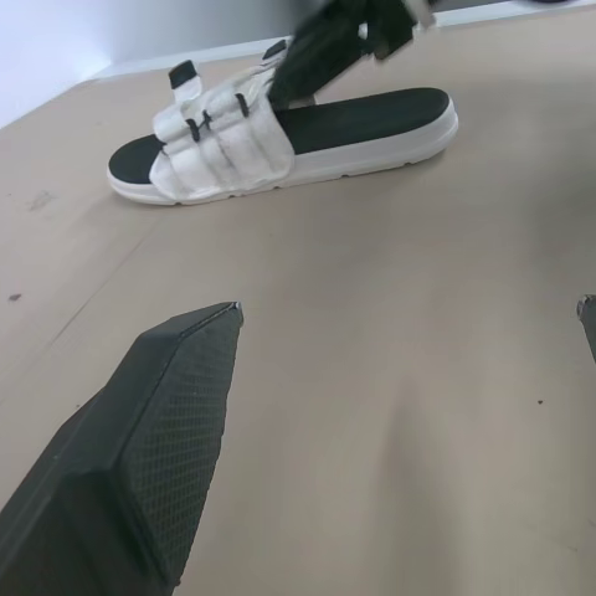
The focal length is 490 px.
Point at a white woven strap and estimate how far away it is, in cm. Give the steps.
Position in the image: (224, 137)
Opposite edges: (204, 93), (228, 191)
Size in pixels = √((228 - 204)² + (191 - 93)²) = 101 px
True size ≈ 6.1 cm
Distance from the camera = focal length · true size / size in pixels = 490 · 6.1 / 101 = 29.6 cm
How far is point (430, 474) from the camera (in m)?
0.159
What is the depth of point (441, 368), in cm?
19.0
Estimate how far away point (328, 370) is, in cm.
19.7
